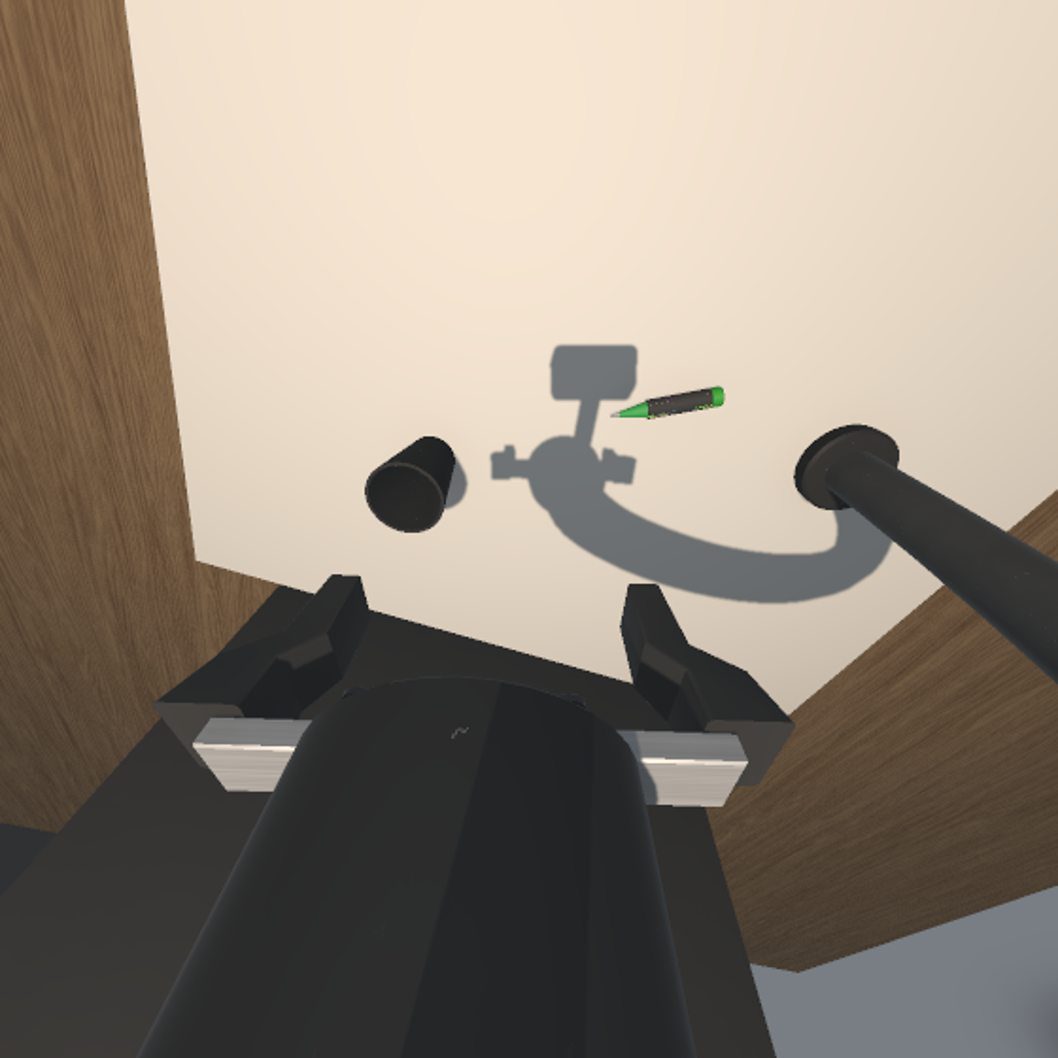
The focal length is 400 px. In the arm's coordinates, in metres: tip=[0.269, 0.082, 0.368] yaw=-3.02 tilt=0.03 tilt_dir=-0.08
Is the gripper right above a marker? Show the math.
Marker: pixel (675, 405)
Going straight down, the gripper lands at: (536, 373)
Error right in the picture ~ 0.134 m
Error up in the picture ~ -0.021 m
Picture right, in the arm's axes = (cos(yaw), sin(yaw)) = (cos(-3.02), sin(-3.02)) = (-0.993, -0.121)
Picture up, in the arm's axes = (-sin(yaw), cos(yaw)) = (0.121, -0.993)
Move = error right * picture right + error up * picture up = 0.134 * (-0.993, -0.121) + (-0.021) * (0.121, -0.993) = (-0.136, 0.005) m
Goal = tip + move = (0.269, 0.082) + (-0.136, 0.005) = (0.133, 0.087) m
Distance to move = sqrt((-0.136)**2 + 0.005**2) = 0.136 m
Lined up (within 0.02 m)? 0.136 >= 0.02, so no
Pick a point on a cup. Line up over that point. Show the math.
Cup: pixel (410, 488)
Going straight down, the gripper lands at: (536, 373)
Error right in the picture ~ -0.130 m
Error up in the picture ~ -0.114 m
Picture right, in the arm's axes = (cos(yaw), sin(yaw)) = (cos(-3.02), sin(-3.02)) = (-0.993, -0.121)
Picture up, in the arm's axes = (-sin(yaw), cos(yaw)) = (0.121, -0.993)
Move = error right * picture right + error up * picture up = -0.130 * (-0.993, -0.121) + (-0.114) * (0.121, -0.993) = (0.115, 0.129) m
Goal = tip + move = (0.269, 0.082) + (0.115, 0.129) = (0.384, 0.211) m
Distance to move = sqrt(0.115**2 + 0.129**2) = 0.173 m
Lined up before moving (within 0.02 m)? 0.173 >= 0.02, so no
